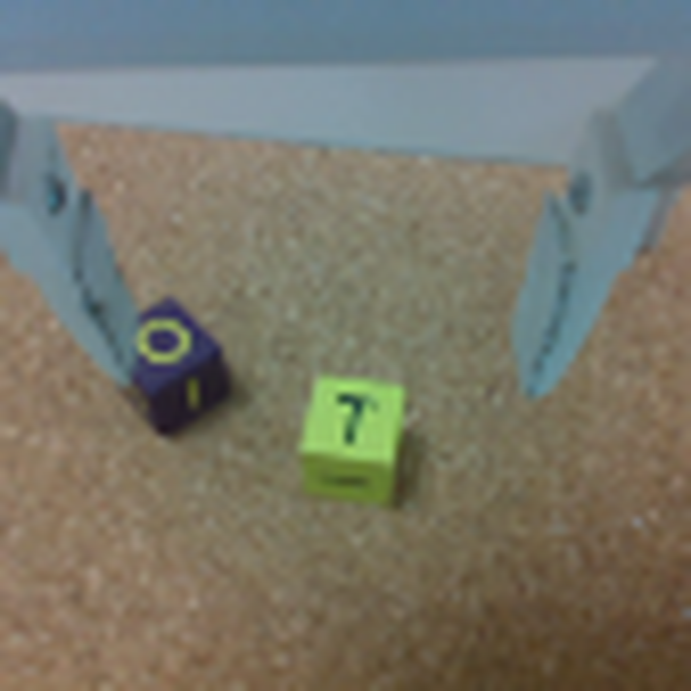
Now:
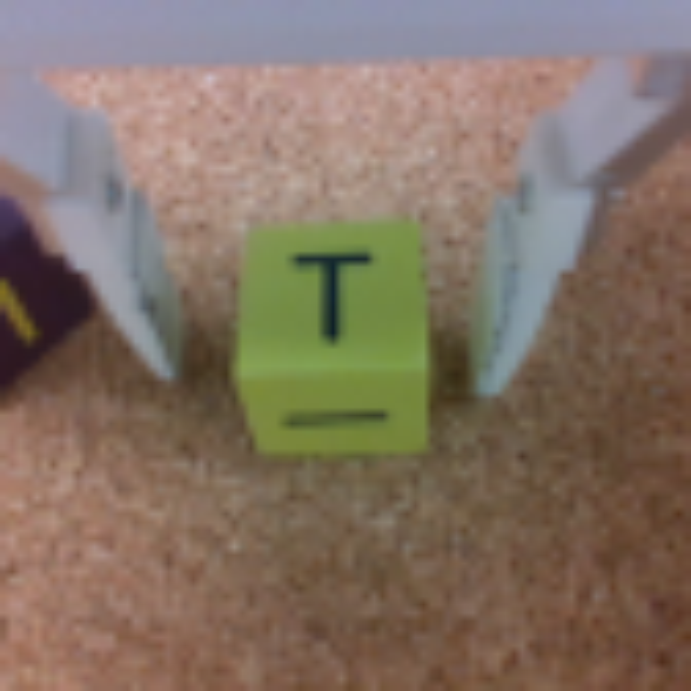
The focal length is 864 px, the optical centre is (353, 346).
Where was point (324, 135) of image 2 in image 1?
[366, 314]
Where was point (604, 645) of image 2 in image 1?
[445, 618]
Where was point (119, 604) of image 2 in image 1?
[213, 551]
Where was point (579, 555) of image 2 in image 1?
[445, 573]
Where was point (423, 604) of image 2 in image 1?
[361, 581]
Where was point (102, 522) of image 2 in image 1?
[210, 509]
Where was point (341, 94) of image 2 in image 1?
[380, 290]
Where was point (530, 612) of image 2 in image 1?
[413, 595]
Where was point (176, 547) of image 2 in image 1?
[245, 528]
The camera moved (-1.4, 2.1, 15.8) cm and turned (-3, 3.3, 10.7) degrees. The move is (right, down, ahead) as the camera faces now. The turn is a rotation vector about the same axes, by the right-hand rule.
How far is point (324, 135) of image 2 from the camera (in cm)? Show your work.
Same point in image 1: (366, 314)
Lens distortion: small
With the camera's turn undone = (366, 314) rotated by (3, -3.3, -10.7) degrees = (306, 272)
Shift in y = 272 - 135 = 137 px
Pixels from centre = 272 - 346 = -74 px
Depth = (focal length * move down - pixels from centre * move ahead) / shift = (864 * 2.1 - (-74) * 15.8) / 137 = (1814.4 - (-1169.2)) / 137 = 2983.6 / 137 = 21.8 cm
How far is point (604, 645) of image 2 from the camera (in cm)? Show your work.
Same point in image 1: (445, 618)
Lens distortion: small
With the camera's turn undone = (445, 618) rotated by (3, -3.3, -10.7) degrees = (438, 551)
Shift in x = 438 - 604 = -166 px
Pixels from centre = 438 - 353 = 85 px
Depth = (focal length * move right - pixels from centre * move ahead) / shift = (864 * (-1.4) - 85 * 15.8) / (-166) = (-1209.6 - 1343) / (-166) = -2552.6 / (-166) = 15.4 cm
